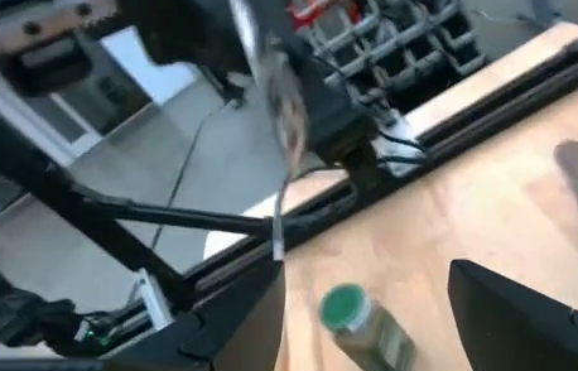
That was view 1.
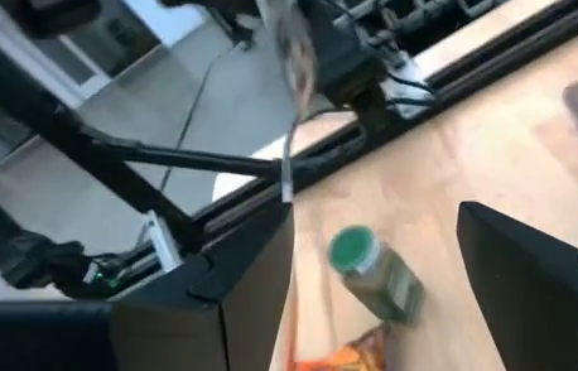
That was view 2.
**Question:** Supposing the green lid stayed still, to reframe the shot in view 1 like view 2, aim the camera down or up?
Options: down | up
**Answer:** down

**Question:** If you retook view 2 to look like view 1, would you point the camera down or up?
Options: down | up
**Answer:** up

